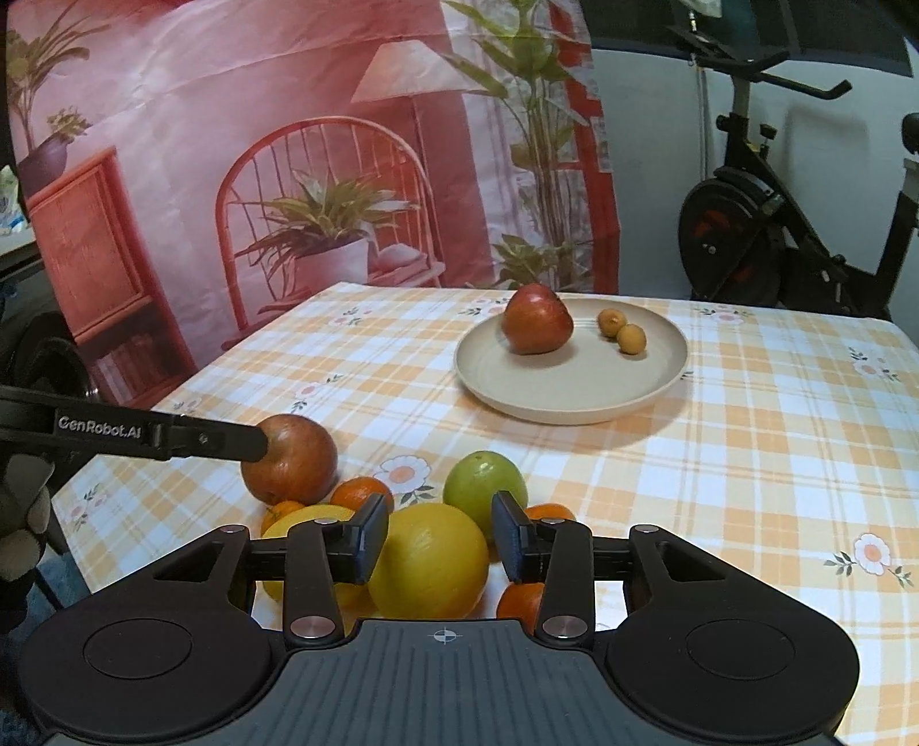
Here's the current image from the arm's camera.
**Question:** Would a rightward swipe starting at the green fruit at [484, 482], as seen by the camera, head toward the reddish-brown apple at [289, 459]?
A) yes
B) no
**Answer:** B)

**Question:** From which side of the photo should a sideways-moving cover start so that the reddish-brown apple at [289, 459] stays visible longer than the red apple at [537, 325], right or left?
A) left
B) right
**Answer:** B)

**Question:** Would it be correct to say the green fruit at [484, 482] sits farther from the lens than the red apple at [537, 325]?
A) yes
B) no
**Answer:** B)

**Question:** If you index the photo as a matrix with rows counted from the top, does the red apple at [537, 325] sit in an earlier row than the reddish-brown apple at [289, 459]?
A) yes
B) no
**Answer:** A)

